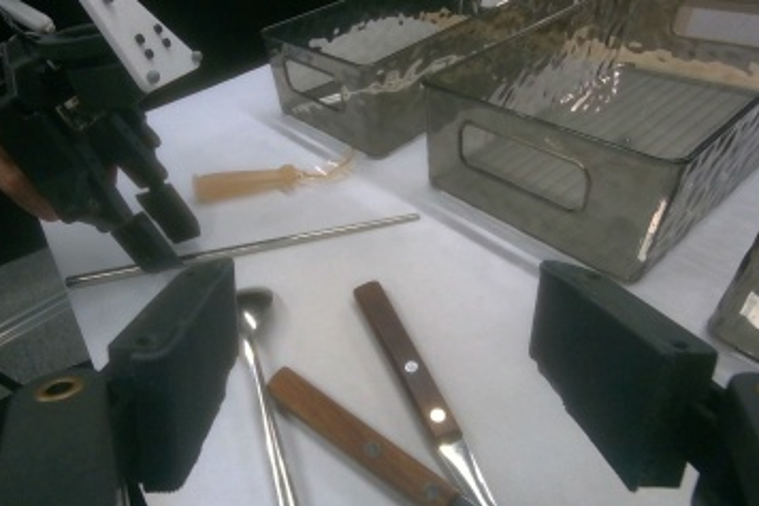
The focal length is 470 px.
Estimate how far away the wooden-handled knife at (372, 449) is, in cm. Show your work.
Real size ≈ 1.3 cm
Endpoints: (361, 465), (381, 437)
Size in the image = √((381 − 361)² + (465 − 437)²) = 34 px
Depth = focal length × real size / size in the image = 470 × 1.3 / 34 = 18.0 cm
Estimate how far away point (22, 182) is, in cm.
24.1
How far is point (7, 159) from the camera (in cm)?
23.6
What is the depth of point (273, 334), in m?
0.256
